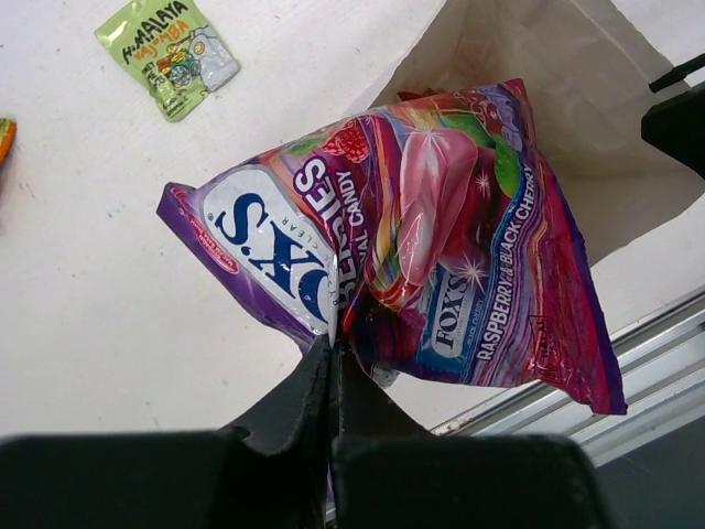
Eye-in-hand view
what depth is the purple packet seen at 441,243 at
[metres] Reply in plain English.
0.136 m or so.
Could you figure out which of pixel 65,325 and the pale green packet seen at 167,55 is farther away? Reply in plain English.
Looks like pixel 65,325.
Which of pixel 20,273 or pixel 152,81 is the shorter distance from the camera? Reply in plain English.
Pixel 152,81 is nearer.
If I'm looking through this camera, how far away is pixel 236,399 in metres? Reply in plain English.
Somewhere near 0.443 m.
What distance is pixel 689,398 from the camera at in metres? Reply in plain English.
The camera is 0.386 m from pixel 689,398.
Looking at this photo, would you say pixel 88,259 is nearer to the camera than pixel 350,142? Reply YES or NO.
NO
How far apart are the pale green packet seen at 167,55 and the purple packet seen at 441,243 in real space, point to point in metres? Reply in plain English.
That's roughly 0.359 m.
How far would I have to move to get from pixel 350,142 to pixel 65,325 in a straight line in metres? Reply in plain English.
Looks like 0.453 m.
